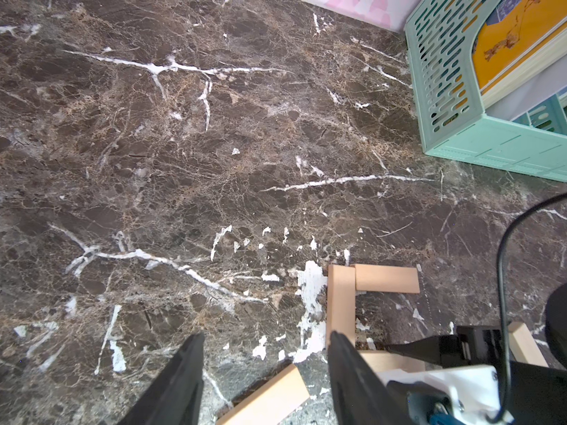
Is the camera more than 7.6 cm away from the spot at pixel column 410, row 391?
Yep.
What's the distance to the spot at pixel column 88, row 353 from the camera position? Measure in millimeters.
201 mm.
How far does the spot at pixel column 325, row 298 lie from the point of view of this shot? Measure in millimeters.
282 mm.
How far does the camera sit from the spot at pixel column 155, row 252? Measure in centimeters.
23.8 cm.
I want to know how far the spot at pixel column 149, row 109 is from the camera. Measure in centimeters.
27.3 cm.
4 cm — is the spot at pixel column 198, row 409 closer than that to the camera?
Nope.
